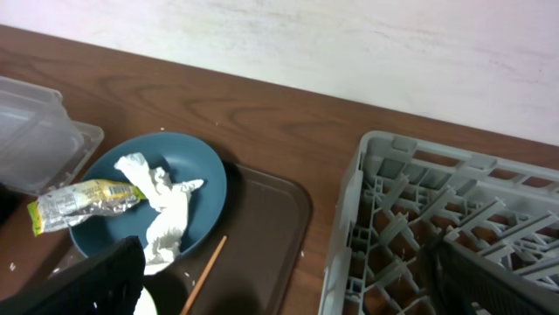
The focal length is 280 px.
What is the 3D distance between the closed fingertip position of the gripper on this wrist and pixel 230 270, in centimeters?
29.3

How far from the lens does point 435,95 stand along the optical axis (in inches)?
18.97

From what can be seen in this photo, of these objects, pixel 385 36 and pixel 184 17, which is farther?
pixel 184 17

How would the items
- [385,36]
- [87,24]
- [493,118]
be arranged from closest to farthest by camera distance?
[385,36], [493,118], [87,24]

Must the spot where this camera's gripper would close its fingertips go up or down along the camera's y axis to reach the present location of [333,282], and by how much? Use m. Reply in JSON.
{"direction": "down", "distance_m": 0.092}

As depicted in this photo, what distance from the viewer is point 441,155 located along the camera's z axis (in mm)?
388

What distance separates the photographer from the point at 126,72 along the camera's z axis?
0.593 meters

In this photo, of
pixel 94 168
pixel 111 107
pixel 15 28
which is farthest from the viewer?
pixel 15 28

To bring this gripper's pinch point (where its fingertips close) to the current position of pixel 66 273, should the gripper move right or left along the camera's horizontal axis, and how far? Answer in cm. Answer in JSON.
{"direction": "left", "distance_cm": 5.1}

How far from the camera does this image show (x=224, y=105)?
535 mm

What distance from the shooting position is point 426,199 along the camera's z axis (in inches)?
15.82

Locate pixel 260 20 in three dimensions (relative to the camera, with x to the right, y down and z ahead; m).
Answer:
(-0.027, -0.226, 0.471)

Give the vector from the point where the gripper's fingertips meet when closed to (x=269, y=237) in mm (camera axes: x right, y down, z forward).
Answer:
(-10, 76, 291)

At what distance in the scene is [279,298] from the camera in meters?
0.340

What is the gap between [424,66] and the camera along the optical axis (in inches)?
17.57

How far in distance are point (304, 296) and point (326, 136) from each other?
0.256m

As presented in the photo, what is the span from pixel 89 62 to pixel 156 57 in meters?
0.145

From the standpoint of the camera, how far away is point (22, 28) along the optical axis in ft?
2.244

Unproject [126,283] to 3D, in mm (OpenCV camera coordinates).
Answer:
(-46, 39, 86)

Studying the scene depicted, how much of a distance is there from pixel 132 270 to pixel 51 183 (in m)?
0.456

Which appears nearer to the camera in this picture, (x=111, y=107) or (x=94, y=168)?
(x=94, y=168)

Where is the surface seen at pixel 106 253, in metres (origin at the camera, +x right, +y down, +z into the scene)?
(-0.047, 0.027, 0.079)

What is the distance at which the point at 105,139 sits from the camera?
19.16 inches

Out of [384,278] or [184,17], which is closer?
[384,278]

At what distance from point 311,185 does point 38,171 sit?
15.93 inches

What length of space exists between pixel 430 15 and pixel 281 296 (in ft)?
1.374

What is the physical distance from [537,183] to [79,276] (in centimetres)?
48.8
